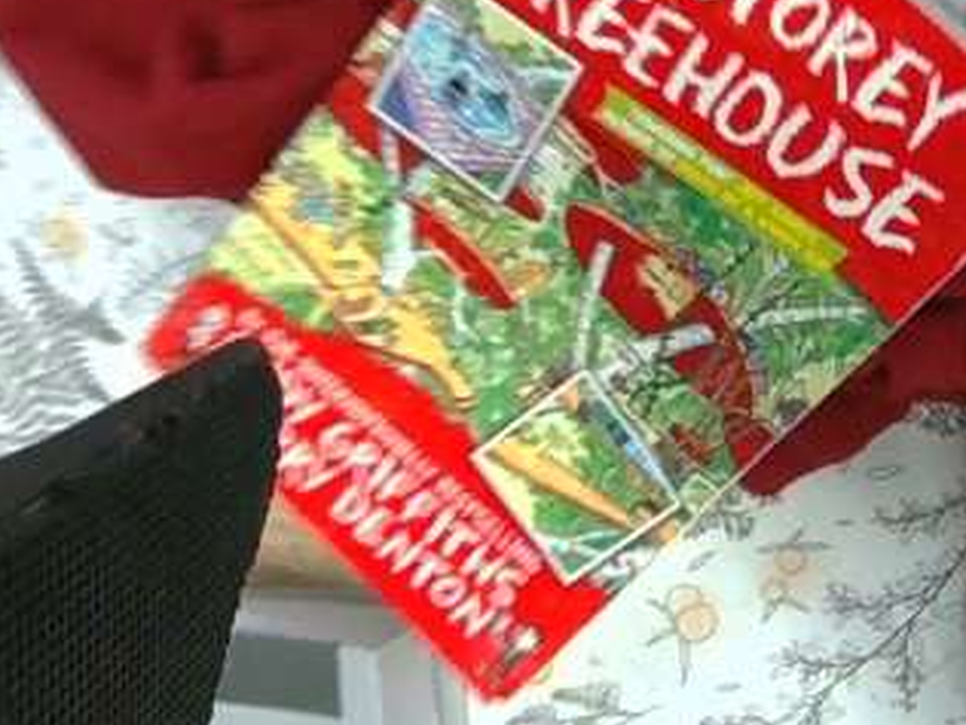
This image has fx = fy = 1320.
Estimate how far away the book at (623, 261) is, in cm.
31.2
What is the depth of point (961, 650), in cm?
31.5
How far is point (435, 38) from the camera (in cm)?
31.4
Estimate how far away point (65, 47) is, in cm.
36.4
